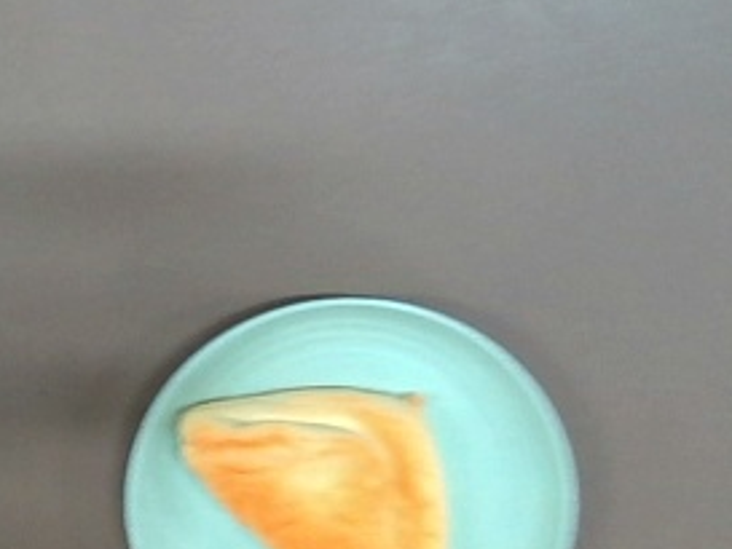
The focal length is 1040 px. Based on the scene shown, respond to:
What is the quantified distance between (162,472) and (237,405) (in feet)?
0.161

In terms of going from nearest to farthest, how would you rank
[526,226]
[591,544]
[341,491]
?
[341,491] < [526,226] < [591,544]

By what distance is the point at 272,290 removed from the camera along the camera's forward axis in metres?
0.464

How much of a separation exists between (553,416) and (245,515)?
0.144 m

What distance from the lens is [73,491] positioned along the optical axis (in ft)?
1.563

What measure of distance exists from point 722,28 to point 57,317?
12.34 inches

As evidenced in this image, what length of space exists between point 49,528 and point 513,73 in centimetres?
29.9

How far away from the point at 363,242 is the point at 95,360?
13.4cm

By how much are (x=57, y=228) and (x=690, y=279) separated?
282mm

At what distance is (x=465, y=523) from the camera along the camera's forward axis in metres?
0.483

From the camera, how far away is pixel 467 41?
17.68 inches

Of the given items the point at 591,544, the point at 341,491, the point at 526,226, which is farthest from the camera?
the point at 591,544

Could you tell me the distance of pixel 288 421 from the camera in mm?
450

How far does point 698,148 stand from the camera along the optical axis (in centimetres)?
46.5

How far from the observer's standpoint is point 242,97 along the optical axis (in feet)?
1.465

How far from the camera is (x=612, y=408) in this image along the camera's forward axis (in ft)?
1.595

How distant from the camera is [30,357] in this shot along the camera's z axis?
46.2 centimetres

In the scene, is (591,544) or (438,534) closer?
(438,534)

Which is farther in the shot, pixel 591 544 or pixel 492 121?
pixel 591 544

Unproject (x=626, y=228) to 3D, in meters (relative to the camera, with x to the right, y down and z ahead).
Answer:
(0.112, -0.020, 0.470)

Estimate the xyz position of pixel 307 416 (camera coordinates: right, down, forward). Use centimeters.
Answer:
(-2.6, 6.2, 45.2)

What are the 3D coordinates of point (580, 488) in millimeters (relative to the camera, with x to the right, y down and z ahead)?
(99, 100, 493)
